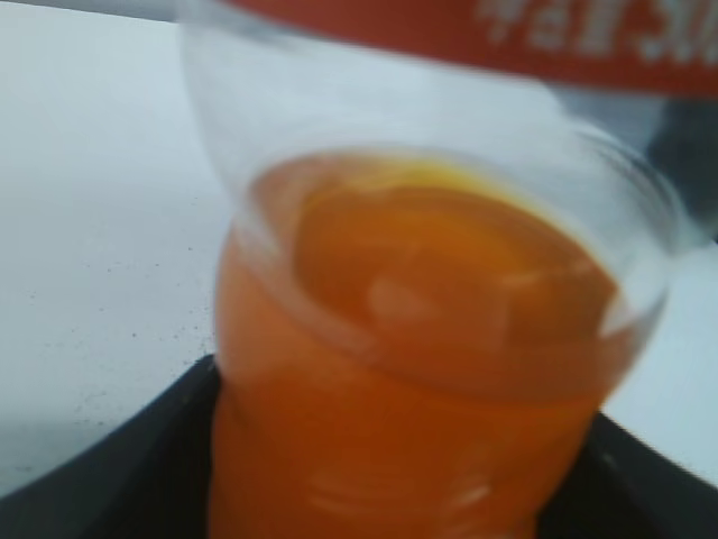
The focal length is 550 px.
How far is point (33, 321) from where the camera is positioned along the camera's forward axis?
16.8 centimetres

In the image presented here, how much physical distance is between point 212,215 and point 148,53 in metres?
0.20

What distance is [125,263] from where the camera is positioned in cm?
19.5

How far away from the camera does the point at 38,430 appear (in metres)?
0.14

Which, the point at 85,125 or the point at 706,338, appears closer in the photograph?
the point at 706,338

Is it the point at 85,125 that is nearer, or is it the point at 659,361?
the point at 659,361

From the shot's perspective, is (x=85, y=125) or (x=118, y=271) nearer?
(x=118, y=271)

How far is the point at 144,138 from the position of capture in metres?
0.28

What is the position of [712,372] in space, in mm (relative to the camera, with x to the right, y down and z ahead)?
(123, 42, 193)

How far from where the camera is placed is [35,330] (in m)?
0.17

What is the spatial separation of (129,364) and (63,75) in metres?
0.24

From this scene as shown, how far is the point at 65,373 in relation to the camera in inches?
6.05

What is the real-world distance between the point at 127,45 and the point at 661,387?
1.226 ft

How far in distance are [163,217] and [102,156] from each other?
0.06 m

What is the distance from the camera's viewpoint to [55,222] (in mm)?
210

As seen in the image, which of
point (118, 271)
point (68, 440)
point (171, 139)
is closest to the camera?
point (68, 440)

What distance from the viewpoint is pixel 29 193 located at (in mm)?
222

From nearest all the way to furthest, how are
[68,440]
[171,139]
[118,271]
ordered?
[68,440] → [118,271] → [171,139]

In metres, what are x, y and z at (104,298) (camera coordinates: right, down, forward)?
(-0.082, 0.015, 0.180)

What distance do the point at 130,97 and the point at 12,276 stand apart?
0.531 feet

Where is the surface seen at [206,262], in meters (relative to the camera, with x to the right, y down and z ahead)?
(-0.056, 0.004, 0.202)

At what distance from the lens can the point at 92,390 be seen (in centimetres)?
15.0

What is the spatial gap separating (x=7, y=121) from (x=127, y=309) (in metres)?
0.16
